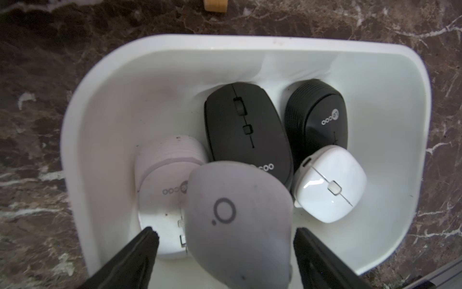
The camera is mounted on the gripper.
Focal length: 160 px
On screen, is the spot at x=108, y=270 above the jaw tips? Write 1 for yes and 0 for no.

0

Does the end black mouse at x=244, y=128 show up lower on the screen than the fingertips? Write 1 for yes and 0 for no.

0

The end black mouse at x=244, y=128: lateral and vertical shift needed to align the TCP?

1.3 centimeters right, then 4.6 centimeters up

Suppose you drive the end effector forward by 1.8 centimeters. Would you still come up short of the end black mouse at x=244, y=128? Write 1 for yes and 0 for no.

1

